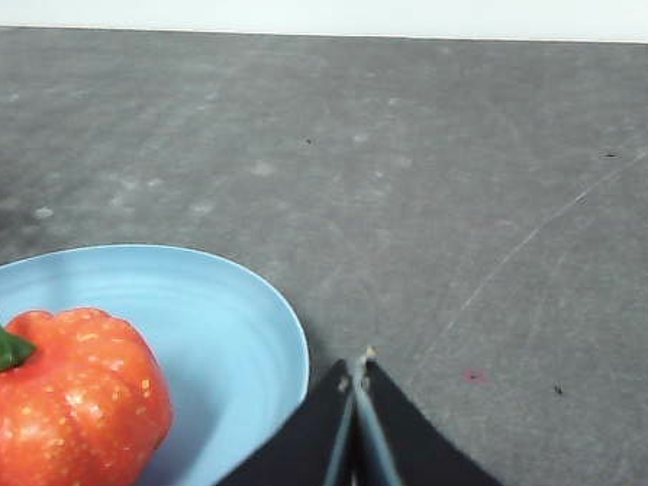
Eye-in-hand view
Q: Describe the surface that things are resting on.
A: A scuffed dark grey surface
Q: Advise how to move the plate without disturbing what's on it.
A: Grip the plate by its rim and keep it level so that the item on it doesn't roll or slide off.
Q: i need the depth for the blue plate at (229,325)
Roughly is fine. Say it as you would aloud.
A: three hundred twenty-one millimetres
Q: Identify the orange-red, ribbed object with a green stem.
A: It looks like a small pumpkin, possibly an artificial one.
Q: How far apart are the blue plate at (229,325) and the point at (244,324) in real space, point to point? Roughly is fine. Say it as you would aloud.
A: eight millimetres
